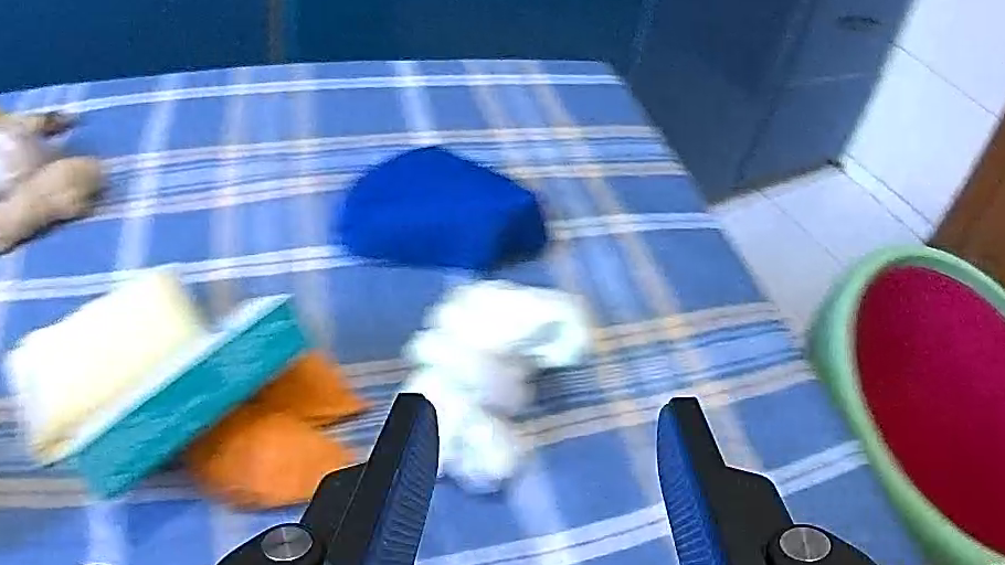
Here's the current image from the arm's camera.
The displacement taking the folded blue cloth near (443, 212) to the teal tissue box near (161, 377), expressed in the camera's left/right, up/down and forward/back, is 70 millimetres to the left, 53 millimetres down and 113 millimetres back.
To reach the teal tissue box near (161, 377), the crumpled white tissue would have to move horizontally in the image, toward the left.
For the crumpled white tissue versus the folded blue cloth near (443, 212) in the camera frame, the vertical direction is down.
